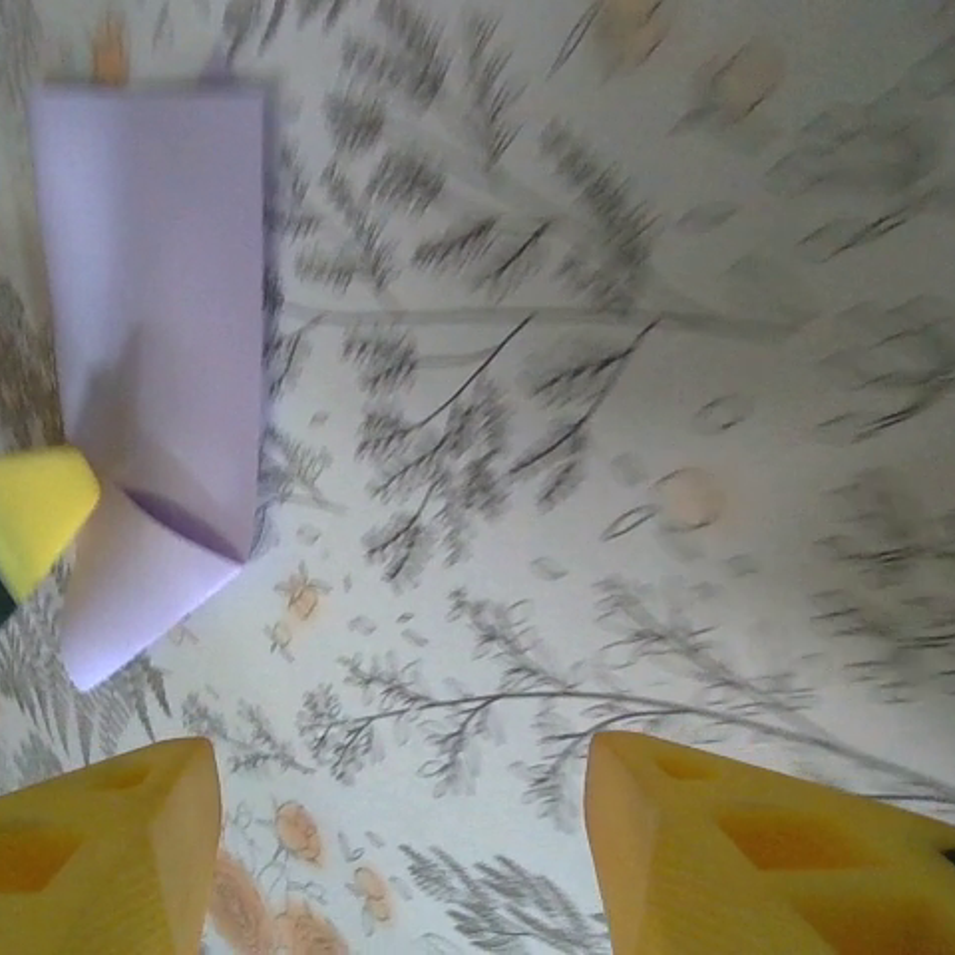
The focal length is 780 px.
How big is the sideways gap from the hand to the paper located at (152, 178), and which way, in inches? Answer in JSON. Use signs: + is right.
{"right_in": -2.3}
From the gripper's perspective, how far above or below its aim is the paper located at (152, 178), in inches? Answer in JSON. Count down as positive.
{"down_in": -2.3}
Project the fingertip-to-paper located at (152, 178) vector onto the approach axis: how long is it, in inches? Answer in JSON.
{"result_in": 5.0}
